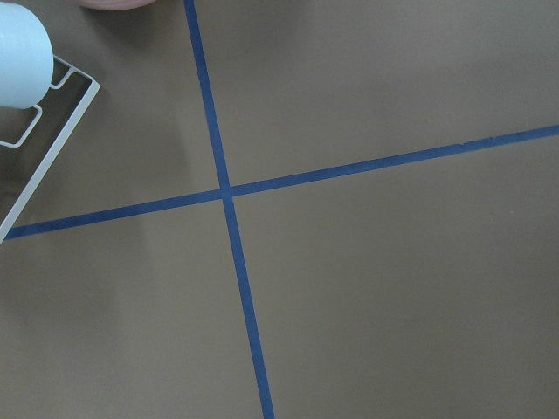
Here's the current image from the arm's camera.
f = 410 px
Query: Give the depth of pixel column 294, row 359 relative to the camera. Don't use digits.
Result: Thirty-nine centimetres
Query: What depth does the camera see pixel column 530, row 60 at? Don't use digits.
Result: Forty centimetres
Query: What's the z-distance of pixel column 97, row 23 from the camera? Don't use digits.
Result: Forty centimetres
Query: What's the distance between pixel column 532, row 230 and pixel column 379, row 147? Don't use digits.
Result: Seventeen centimetres
